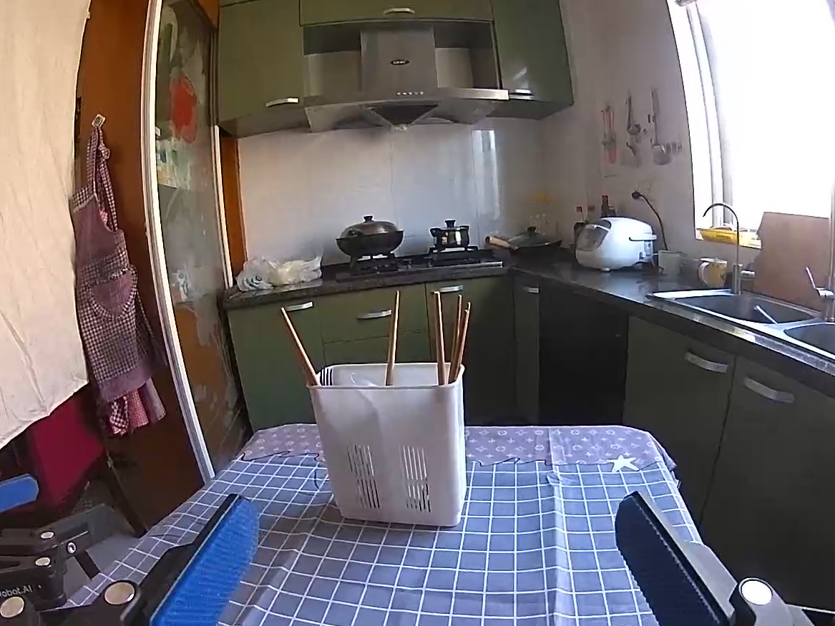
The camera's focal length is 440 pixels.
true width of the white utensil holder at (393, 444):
14 cm
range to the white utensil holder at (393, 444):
41 cm
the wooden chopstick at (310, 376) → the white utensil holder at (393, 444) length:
10 cm
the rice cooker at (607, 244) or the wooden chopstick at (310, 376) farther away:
The rice cooker
